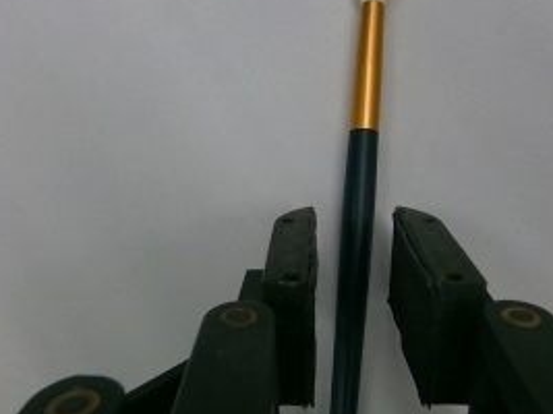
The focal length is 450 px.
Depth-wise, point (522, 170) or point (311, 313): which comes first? point (311, 313)
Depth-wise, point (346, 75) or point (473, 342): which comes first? point (473, 342)
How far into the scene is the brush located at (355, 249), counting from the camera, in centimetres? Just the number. 11.1
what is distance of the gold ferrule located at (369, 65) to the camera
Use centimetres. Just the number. 11.7
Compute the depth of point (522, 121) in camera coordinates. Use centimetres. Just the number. 11.7
